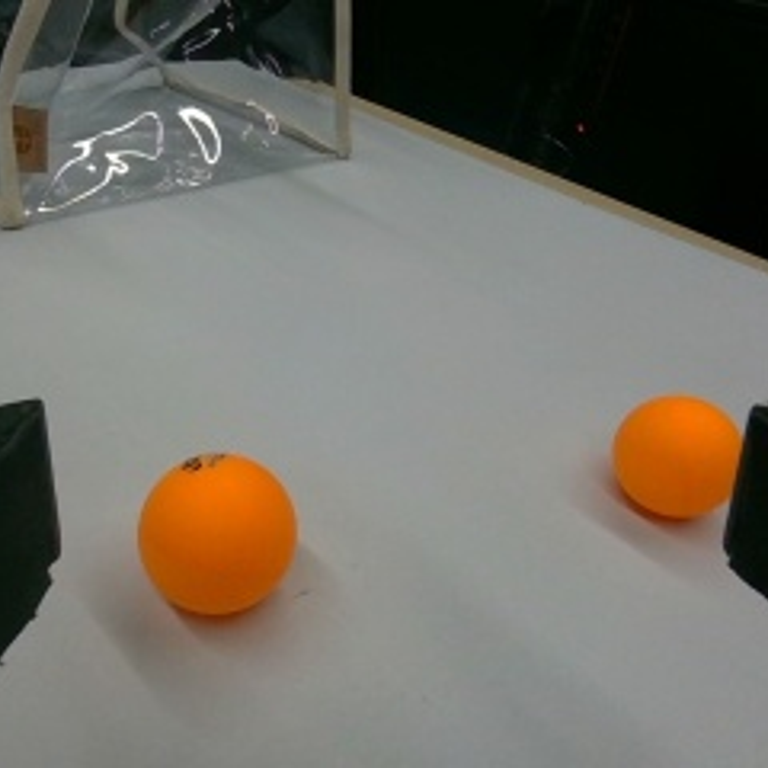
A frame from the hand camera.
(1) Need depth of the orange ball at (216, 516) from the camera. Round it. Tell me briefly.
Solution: Along the camera's viewing axis, the orange ball at (216, 516) is 16 centimetres out.
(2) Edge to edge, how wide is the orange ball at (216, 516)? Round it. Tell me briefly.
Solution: The width across the orange ball at (216, 516) works out to 4 centimetres.
